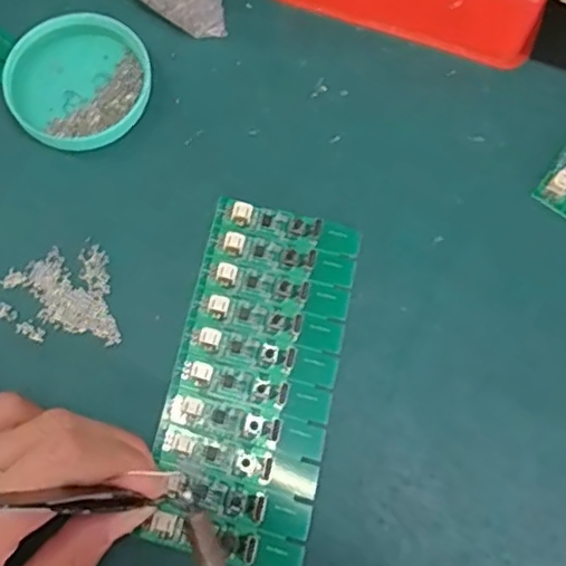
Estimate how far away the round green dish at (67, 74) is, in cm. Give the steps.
Opposite edges: (1, 82), (151, 82)
Real span ~ 7.1 cm
Span in the image = 151 - 1 = 150 px
Focal length ~ 670 px
Depth = focal length * real span / span in the image = 670 * 7.1 / 150 = 31.7 cm
